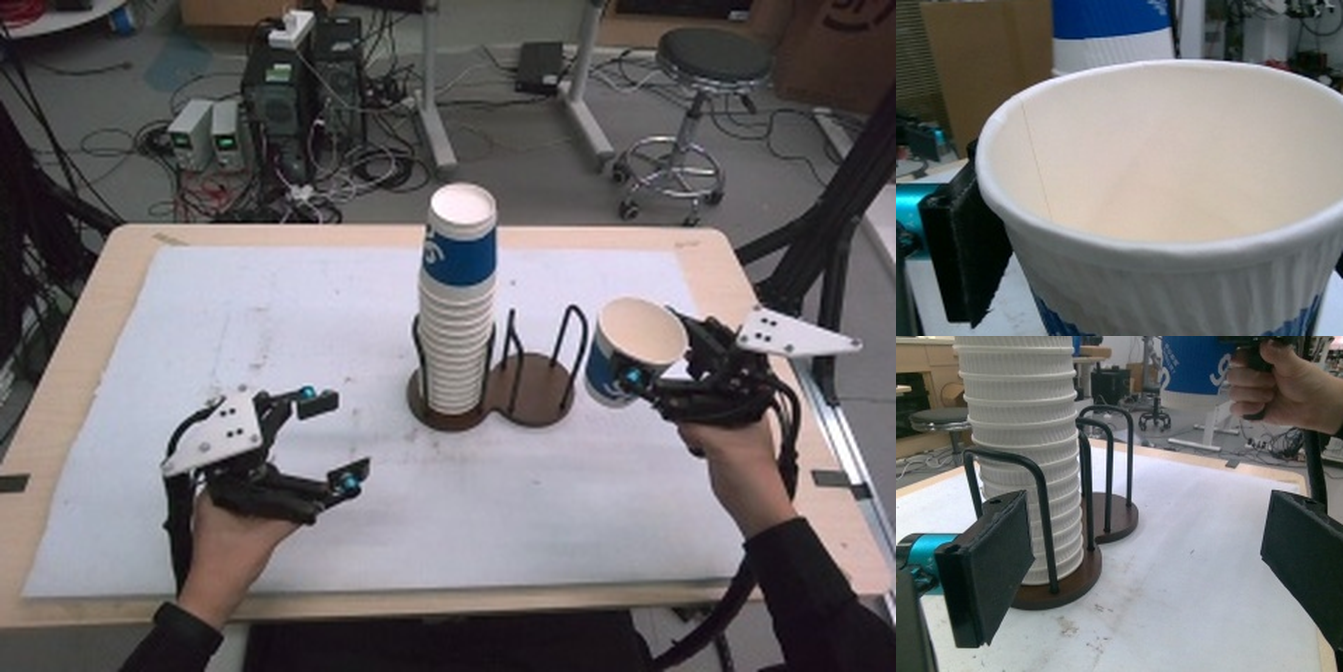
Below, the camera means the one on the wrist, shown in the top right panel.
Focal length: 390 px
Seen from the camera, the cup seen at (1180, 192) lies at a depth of 5 inches.
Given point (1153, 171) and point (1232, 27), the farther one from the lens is point (1232, 27).
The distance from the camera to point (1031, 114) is 4 inches.
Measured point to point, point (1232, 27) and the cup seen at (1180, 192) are 133 inches apart.
